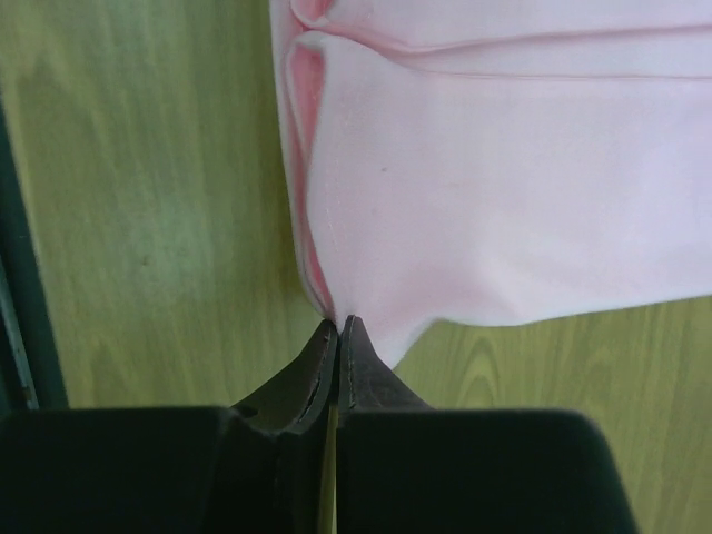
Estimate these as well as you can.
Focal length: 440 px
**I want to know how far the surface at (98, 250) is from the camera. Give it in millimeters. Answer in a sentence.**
The range from the camera to the surface at (98, 250) is 170 mm.

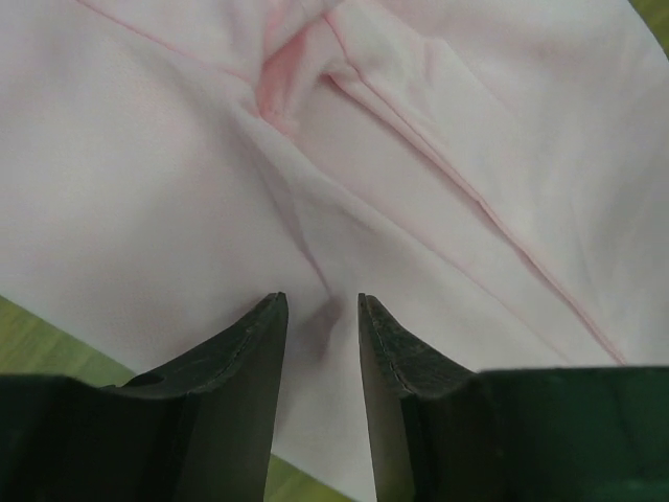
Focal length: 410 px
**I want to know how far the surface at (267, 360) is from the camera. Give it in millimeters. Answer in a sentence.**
The range from the camera to the surface at (267, 360) is 119 mm.

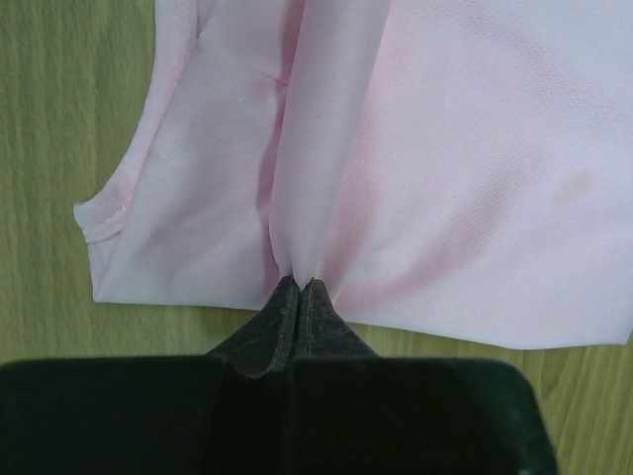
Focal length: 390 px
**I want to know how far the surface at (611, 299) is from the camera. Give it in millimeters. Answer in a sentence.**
The range from the camera to the surface at (611, 299) is 191 mm.

